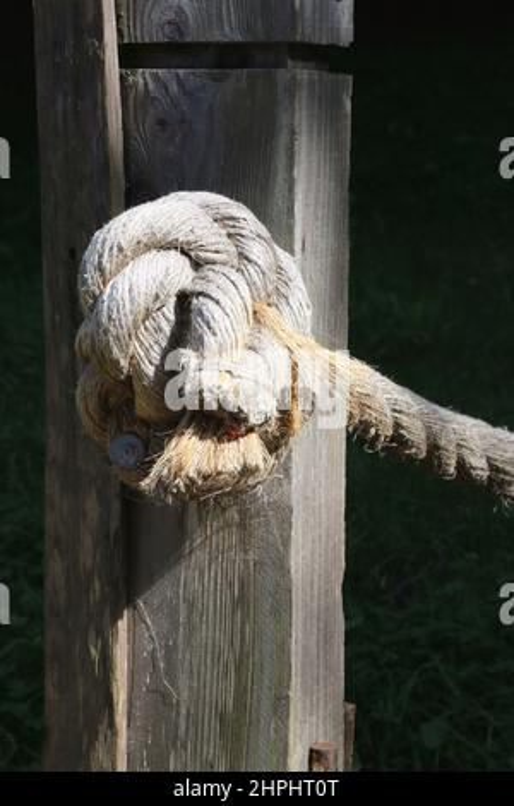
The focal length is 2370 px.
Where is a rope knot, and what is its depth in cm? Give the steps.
Location: (187, 347)
Edges: (184, 192), (191, 498)
Size in pixels = √((191 − 184)² + (498 − 192)²) = 306 px
Real size ≈ 16.0 cm
Distance from the camera = focal length × real size ÷ size in pixels = 2370 × 16.0 ÷ 306 = 123.9 cm
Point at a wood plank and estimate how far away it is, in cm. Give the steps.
Location: (281, 534)
Edges: (235, 765), (256, 71)
Size in pixels = √((256 − 235)² + (765 − 71)²) = 694 px
Real size ≈ 39.3 cm
Distance from the camera = focal length × real size ÷ size in pixels = 2370 × 39.3 ÷ 694 = 134.2 cm
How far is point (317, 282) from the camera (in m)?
1.35
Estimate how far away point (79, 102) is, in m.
1.34
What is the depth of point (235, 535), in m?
1.34
